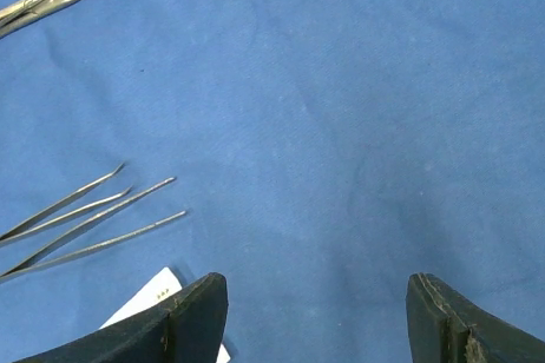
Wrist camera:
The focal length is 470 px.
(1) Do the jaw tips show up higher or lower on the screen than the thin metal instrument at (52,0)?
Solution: lower
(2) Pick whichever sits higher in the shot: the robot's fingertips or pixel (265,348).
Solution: the robot's fingertips
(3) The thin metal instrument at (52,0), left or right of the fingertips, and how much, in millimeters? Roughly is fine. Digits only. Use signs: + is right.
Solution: -152
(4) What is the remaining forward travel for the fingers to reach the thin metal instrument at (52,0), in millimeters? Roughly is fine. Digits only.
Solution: 186
